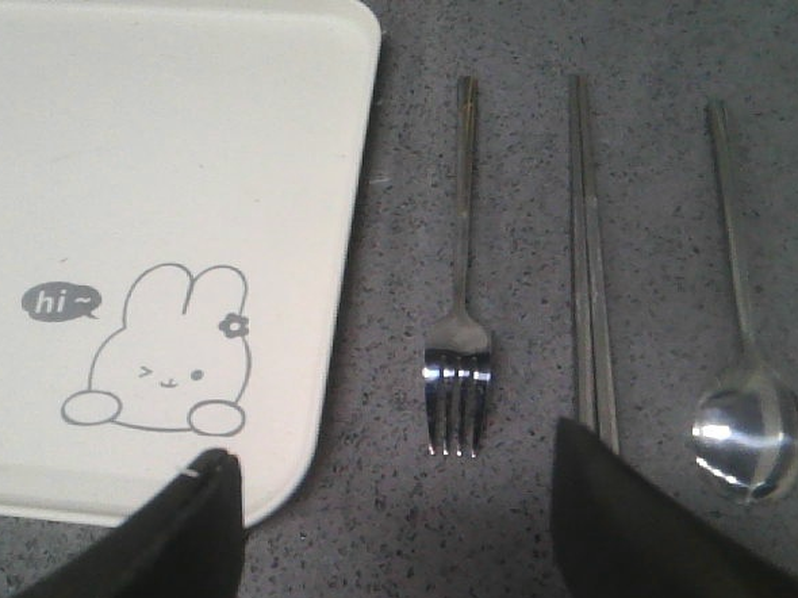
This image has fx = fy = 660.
Pulling the cream rectangular tray at (164, 163) toward the side edge of the photo it's closest to: left or right?
left
If x were measured leftward from the right edge, which of the cream rectangular tray at (164, 163) and the image centre would have the higher x, the object or the centre?
the object
